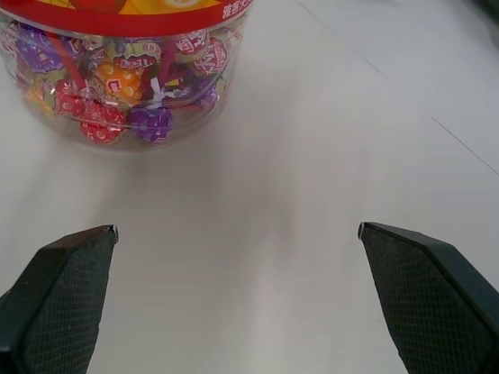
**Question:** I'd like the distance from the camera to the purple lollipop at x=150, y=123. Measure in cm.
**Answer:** 17.4 cm.

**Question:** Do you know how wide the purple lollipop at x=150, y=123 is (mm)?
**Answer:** 21 mm.

